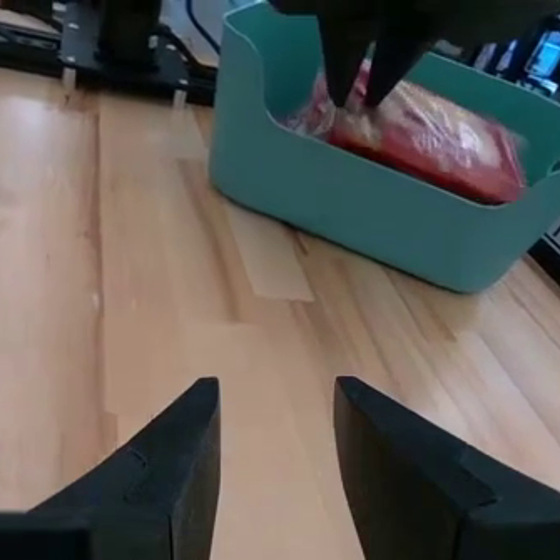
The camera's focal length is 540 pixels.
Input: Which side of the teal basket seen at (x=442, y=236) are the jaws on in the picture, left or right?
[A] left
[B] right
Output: A
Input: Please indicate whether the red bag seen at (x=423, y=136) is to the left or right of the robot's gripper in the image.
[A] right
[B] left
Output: A
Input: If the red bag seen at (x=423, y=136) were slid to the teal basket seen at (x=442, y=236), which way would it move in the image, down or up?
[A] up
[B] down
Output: B
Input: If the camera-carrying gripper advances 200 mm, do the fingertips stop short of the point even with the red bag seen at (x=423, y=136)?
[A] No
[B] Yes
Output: B
